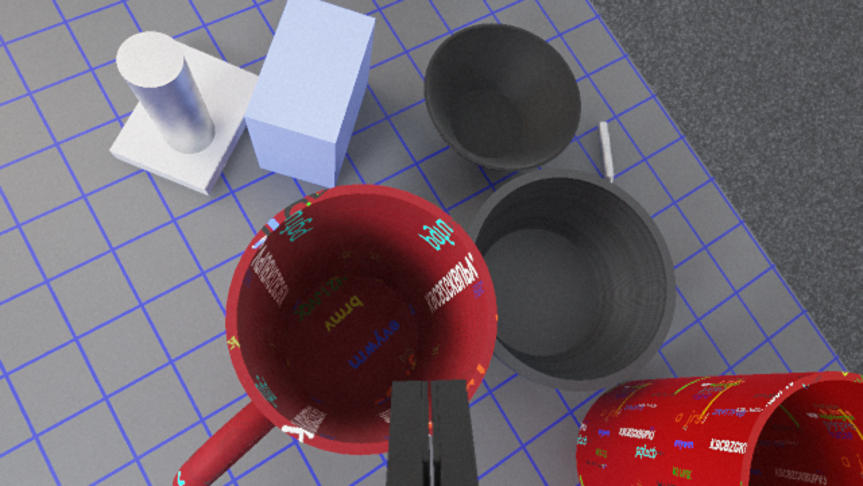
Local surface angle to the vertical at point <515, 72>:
33 degrees
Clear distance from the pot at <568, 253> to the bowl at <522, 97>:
0.5 centimeters
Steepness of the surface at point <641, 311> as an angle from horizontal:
75 degrees
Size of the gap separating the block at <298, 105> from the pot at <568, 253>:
6.7 centimeters
